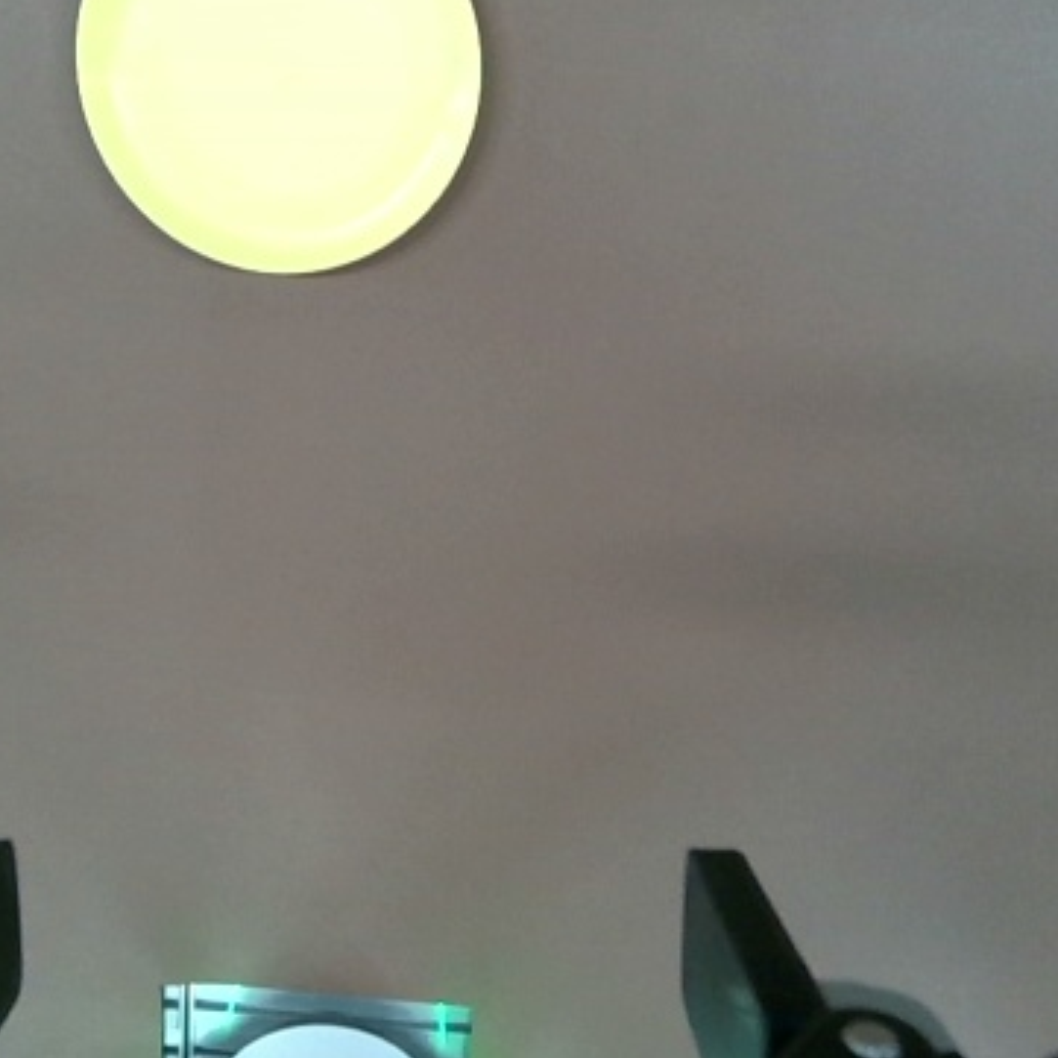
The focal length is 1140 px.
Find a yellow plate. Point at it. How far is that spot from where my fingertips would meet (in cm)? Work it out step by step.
Where the fingertips would meet: pixel (363, 877), depth ≈ 16.4 cm
Yellow plate: pixel (276, 19), depth ≈ 51.9 cm
Forward = object depth - fingertip depth = 51.9 - 16.4 = 35.5 cm
Right of the fingertips ≈ -6.3 cm
Down from the fingertips ≈ -26.5 cm
Total distance = sqrt(forward^2 + right^2 + down^2) = sqrt(35.5^2 + (-6.3)^2 + (-26.5)^2) = 44.7 cm
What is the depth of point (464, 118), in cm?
52.5
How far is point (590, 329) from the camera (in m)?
0.567
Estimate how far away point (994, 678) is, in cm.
62.6
